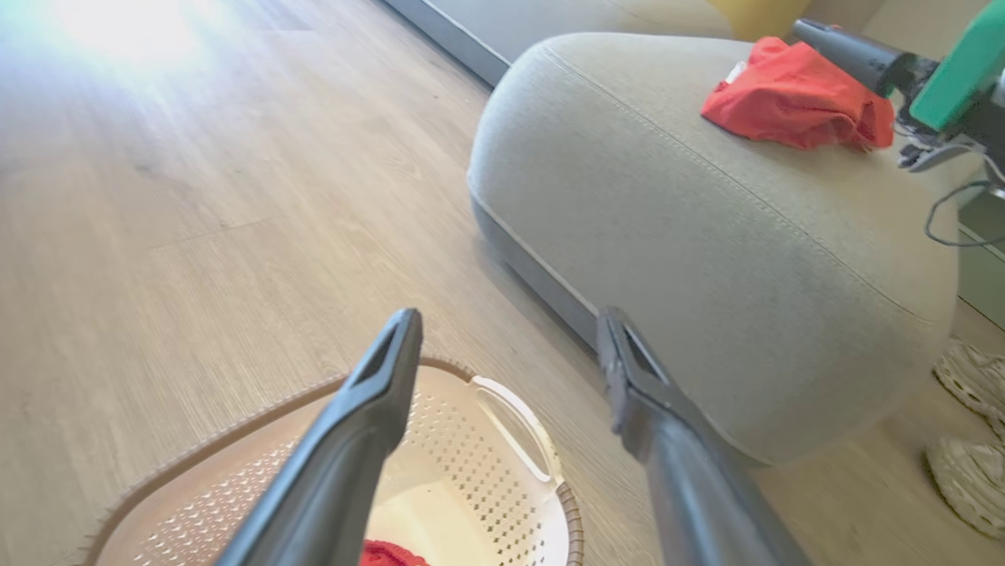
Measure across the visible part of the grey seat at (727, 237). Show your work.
Physical size ≈ 54.9 cm
Opposite edges: (490, 99), (936, 359)
Apparent size = √((936 − 490)² + (359 − 99)²) = 516 px
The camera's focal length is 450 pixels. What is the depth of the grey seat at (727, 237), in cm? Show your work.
Distance from the camera = focal length × physical size ÷ apparent size = 450 × 54.9 ÷ 516 = 47.9 cm
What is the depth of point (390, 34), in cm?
119.8
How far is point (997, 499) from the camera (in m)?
0.65
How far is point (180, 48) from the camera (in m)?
0.84
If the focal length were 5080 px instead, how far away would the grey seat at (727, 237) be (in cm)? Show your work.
Distance from the camera = focal length × physical size ÷ apparent size = 5080 × 54.9 ÷ 516 = 540.5 cm
